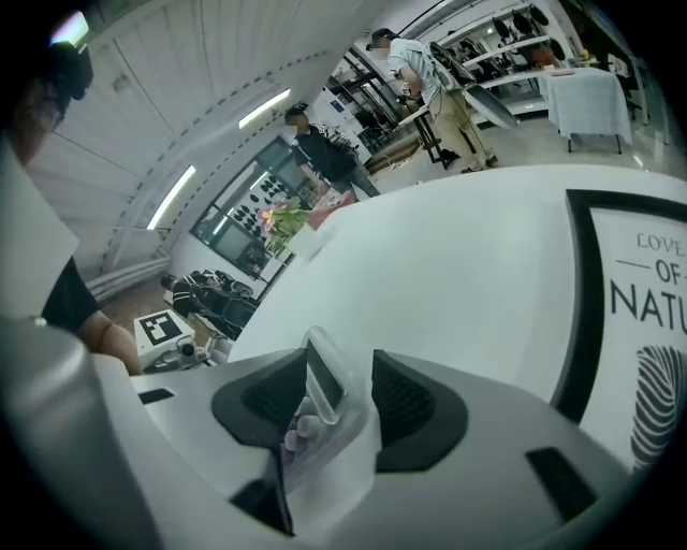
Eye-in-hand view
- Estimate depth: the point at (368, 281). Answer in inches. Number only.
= 7.7
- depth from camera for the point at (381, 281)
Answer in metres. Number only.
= 0.180
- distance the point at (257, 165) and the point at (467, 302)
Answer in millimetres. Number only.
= 5193
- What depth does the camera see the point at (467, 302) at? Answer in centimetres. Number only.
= 10.2
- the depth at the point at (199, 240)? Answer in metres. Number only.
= 3.332
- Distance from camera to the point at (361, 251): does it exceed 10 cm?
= Yes.
